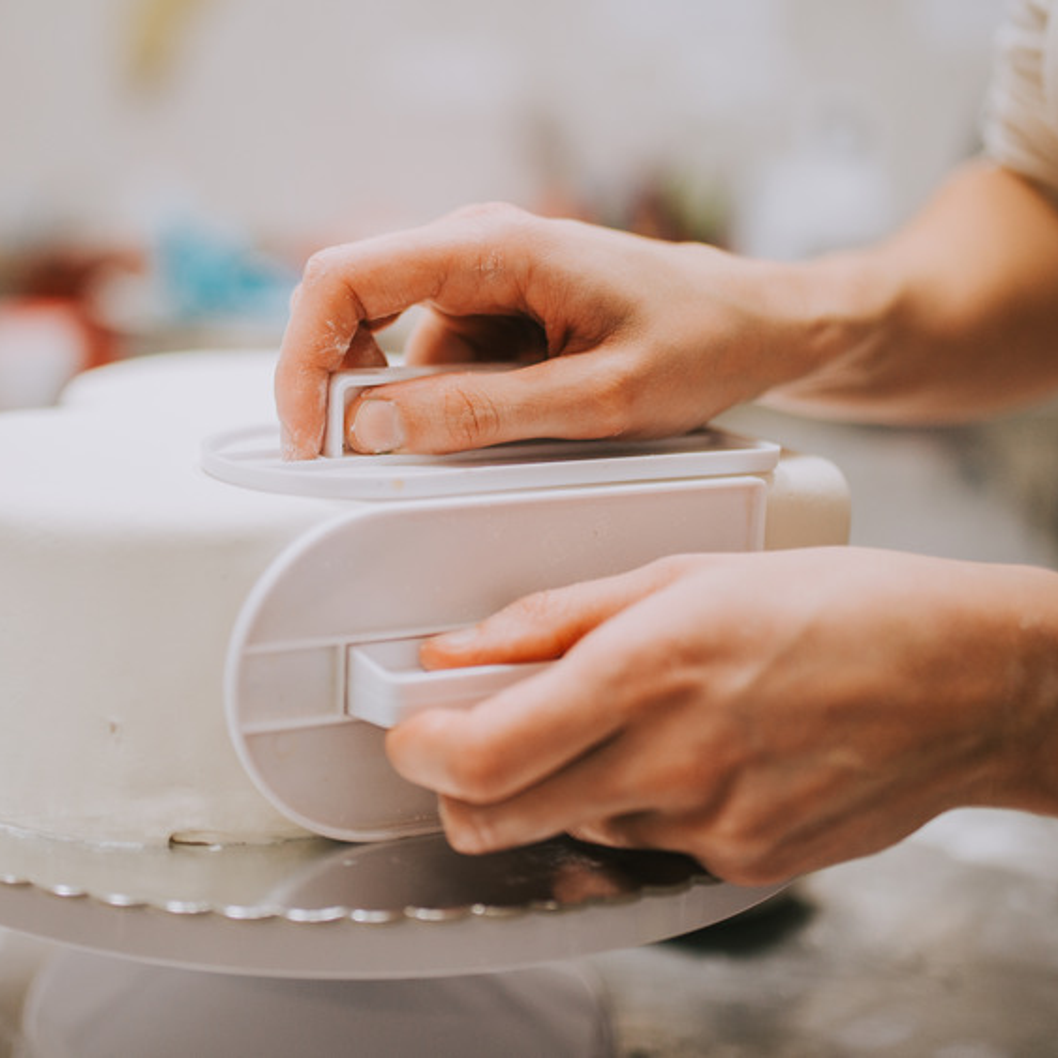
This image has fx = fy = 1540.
Question: How far off is the white cake at <79, 606> from whoever took this picture? Give it in millimeters.
Answer: 416

Question: Find the real distance, not the image one, between the white cake at <79, 606> and the cake turntable at <217, 886>. Give it in millimeters.
Answer: 83

Question: What's nearer the camera in this picture, pixel <327, 810> or pixel <713, 677>?
Answer: pixel <713, 677>

